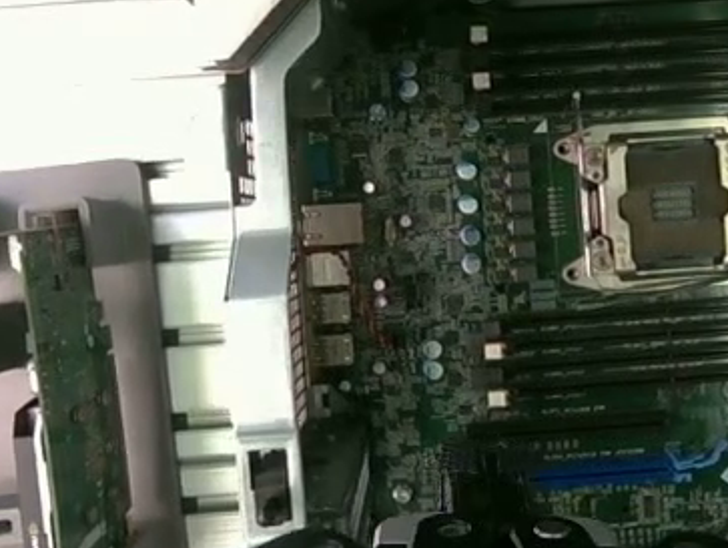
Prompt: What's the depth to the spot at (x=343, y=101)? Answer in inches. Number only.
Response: 13.9

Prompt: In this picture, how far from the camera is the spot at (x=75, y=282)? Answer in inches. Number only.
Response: 13.1

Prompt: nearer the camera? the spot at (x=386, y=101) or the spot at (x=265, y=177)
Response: spot at (x=265, y=177)

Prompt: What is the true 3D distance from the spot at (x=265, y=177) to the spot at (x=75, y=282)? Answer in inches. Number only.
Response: 5.8

